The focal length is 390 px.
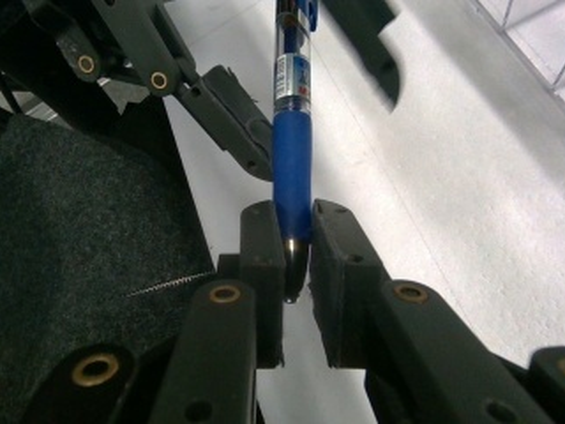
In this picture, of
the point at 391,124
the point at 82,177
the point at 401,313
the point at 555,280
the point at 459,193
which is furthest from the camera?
the point at 82,177

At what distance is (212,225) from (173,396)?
0.186 meters

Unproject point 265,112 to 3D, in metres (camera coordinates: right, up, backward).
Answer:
(-0.011, 0.063, -0.241)

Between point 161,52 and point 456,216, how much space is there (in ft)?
0.497

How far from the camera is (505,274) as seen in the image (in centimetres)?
17.8

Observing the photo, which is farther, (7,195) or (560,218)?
(7,195)

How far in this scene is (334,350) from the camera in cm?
7.7

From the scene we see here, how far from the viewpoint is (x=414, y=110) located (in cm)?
21.1

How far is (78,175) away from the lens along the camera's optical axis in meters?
0.257

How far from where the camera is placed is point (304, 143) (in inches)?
3.70

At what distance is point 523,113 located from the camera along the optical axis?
7.62 inches

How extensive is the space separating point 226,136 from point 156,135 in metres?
0.252

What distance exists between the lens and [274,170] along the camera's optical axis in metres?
0.095

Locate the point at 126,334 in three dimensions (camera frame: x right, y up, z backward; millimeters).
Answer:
(-87, -68, -207)

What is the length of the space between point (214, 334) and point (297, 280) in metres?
0.038

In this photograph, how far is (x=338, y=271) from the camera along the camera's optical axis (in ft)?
0.247

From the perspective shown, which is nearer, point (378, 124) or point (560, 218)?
point (560, 218)
